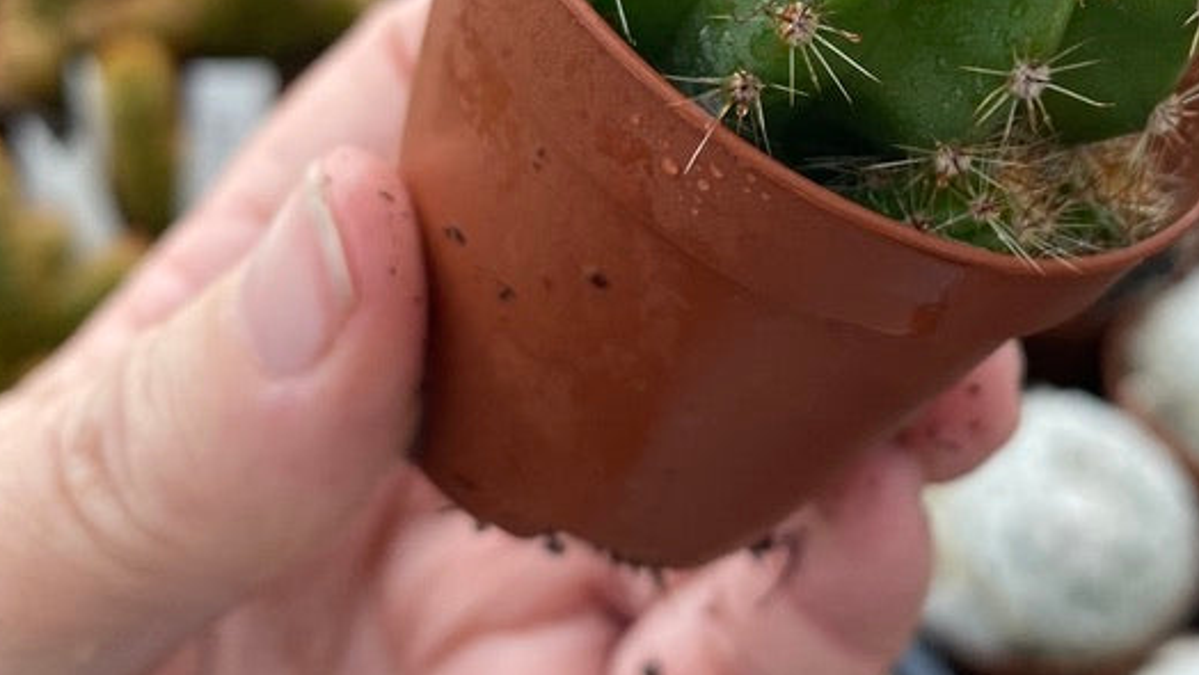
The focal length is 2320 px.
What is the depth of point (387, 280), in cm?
19.1
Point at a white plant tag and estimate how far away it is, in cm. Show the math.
Location: (67, 181)
Edges: (17, 117), (110, 243)
Size in pixels = sqrt((110 - 17)^2 + (243 - 117)^2) = 157 px
True size ≈ 2.4 cm
Depth = focal length * true size / size in pixels = 2320 * 2.4 / 157 = 35.5 cm
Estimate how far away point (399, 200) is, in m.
0.196
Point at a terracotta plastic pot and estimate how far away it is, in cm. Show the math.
Location: (669, 264)
Edges: (408, 117), (914, 406)
Size in pixels = sqrt((914 - 408)^2 + (406 - 117)^2) = 583 px
True size ≈ 4.7 cm
Depth = focal length * true size / size in pixels = 2320 * 4.7 / 583 = 18.7 cm
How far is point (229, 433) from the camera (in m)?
0.187
